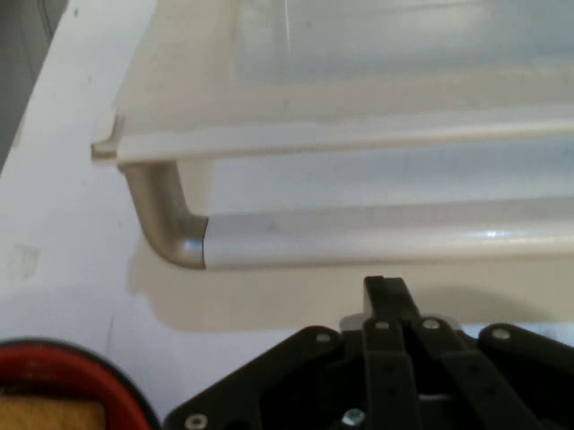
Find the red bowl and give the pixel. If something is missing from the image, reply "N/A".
(63,372)

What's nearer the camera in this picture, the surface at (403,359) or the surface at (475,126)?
The surface at (403,359)

